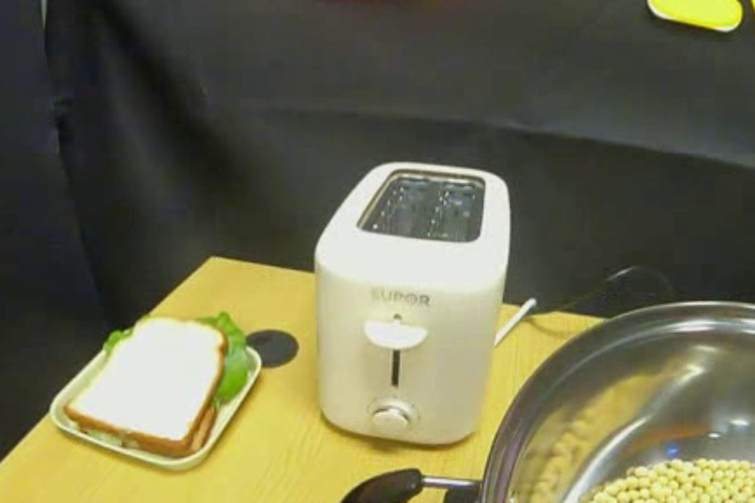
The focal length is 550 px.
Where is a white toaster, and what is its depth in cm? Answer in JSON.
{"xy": [409, 254], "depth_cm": 31.4}
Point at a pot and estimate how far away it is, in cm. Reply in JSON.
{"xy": [688, 380], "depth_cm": 22.6}
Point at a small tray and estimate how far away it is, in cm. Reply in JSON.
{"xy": [93, 437], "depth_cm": 32.0}
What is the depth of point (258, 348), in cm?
45.1
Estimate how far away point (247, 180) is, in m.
0.63
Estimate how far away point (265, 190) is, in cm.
63.4
